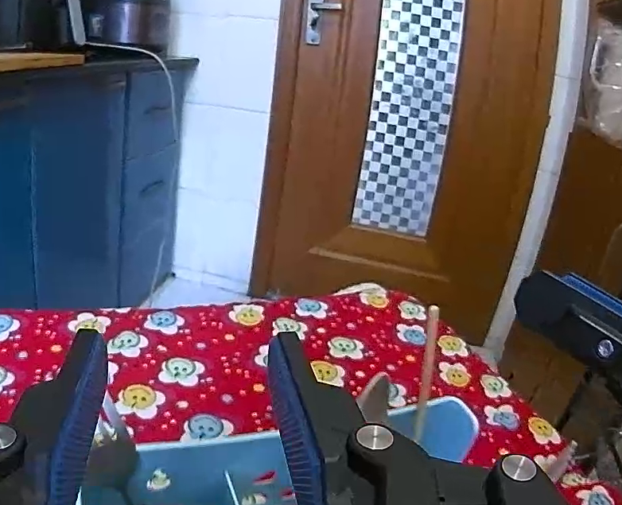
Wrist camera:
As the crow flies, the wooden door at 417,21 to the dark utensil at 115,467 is one hundred forty-six centimetres.
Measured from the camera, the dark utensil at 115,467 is seventeen centimetres away.
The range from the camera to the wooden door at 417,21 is one hundred thirty-four centimetres.
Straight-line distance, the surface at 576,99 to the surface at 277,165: ninety-eight centimetres.
